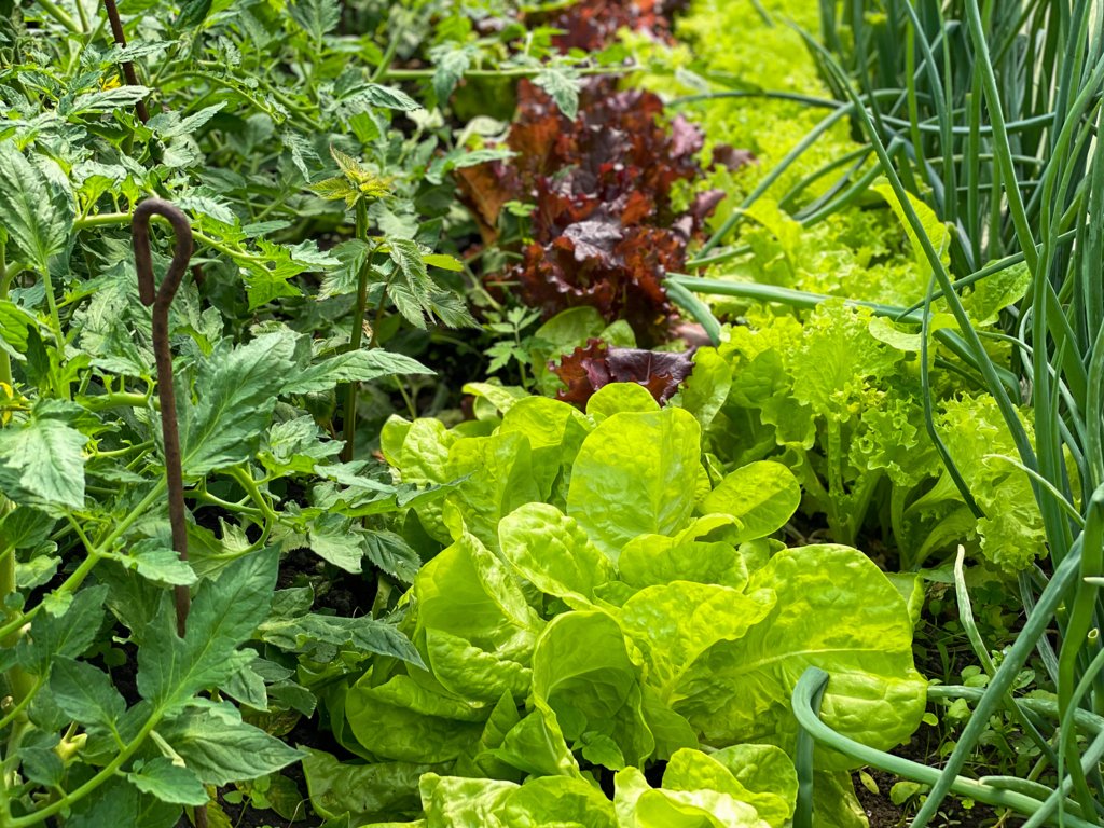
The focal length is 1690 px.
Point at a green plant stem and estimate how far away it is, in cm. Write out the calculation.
Position in the image: (359, 329)
Endpoints: (348, 461), (363, 198)
Span in the image = √((363 - 348)² + (461 - 198)²) = 263 px
Physical span ≈ 21.9 cm
Depth = focal length · physical span / span in the image = 1690 · 21.9 / 263 = 140.7 cm
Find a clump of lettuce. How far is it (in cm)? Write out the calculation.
Position in the image: (873, 432)
Endpoints: (725, 343), (1043, 539)
Span in the image = √((1043 - 725)² + (539 - 343)²) = 374 px
Physical span ≈ 32.0 cm
Depth = focal length · physical span / span in the image = 1690 · 32.0 / 374 = 144.6 cm
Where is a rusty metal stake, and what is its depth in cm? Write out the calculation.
Position in the image: (165, 358)
Endpoints: (154, 198), (181, 636)
Span in the image = √((181 - 154)² + (636 - 198)²) = 439 px
Physical span ≈ 26.6 cm
Depth = focal length · physical span / span in the image = 1690 · 26.6 / 439 = 102.4 cm
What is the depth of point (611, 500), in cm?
133.1
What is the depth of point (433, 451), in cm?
139.0
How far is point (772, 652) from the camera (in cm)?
126.1
